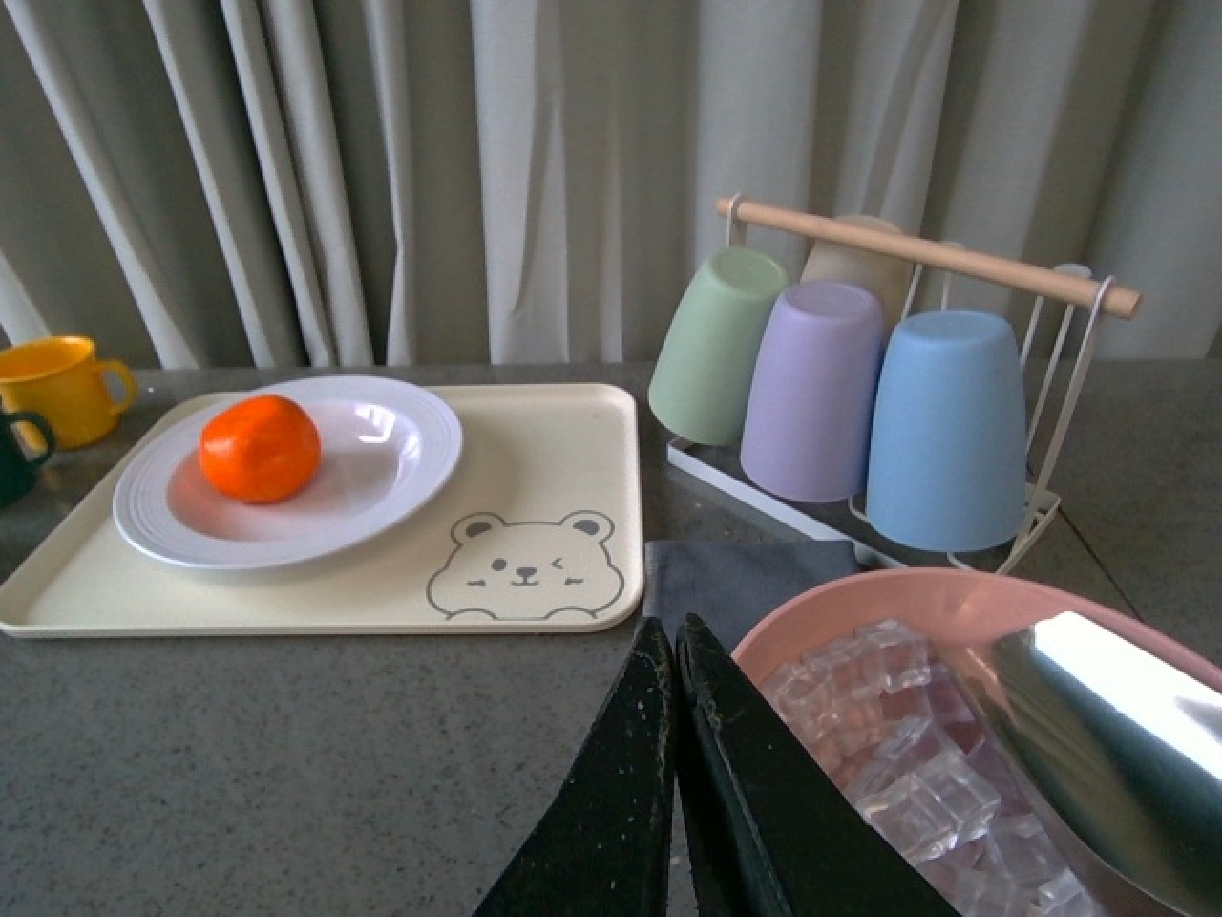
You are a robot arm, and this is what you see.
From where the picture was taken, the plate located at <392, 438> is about fifty-seven centimetres away.
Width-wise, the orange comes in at seven centimetres.
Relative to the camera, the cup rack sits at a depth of thirty-seven centimetres.
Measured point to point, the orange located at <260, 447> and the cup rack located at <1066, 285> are forty-seven centimetres apart.
